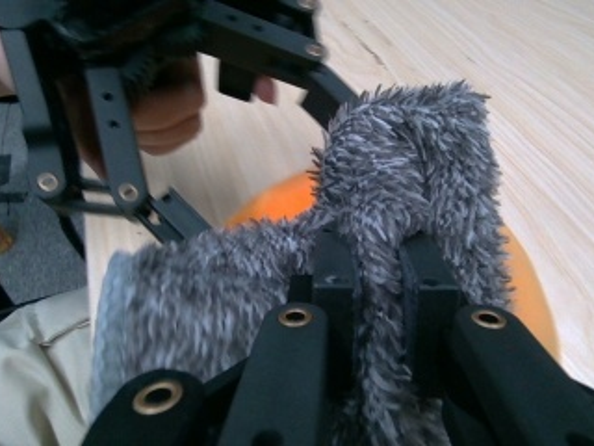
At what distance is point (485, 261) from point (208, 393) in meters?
0.065

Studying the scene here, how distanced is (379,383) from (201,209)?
213mm

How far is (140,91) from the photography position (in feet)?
0.520

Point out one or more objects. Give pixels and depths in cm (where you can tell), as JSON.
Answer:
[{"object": "grey furry cloth", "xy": [409, 158], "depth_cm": 8.9}, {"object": "orange plush", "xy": [283, 199]}]

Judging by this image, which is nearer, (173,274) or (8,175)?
(173,274)

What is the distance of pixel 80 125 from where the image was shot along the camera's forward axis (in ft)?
0.523

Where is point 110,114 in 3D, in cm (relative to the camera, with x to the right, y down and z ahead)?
(-6.3, -3.7, 14.2)

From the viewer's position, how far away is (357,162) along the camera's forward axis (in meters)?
0.091

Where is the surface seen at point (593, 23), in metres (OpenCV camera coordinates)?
(0.312, -0.211, 0.399)

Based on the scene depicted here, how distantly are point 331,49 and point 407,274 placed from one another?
361 millimetres

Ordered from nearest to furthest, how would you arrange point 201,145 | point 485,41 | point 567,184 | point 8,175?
1. point 567,184
2. point 201,145
3. point 485,41
4. point 8,175

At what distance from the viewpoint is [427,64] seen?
0.365 meters

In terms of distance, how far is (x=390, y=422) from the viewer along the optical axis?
0.075m

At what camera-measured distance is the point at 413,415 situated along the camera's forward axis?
0.077 metres

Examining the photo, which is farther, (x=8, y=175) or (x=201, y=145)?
(x=8, y=175)

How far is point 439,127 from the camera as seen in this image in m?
0.086

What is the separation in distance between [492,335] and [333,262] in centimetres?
3.2

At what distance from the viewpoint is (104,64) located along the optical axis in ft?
0.489
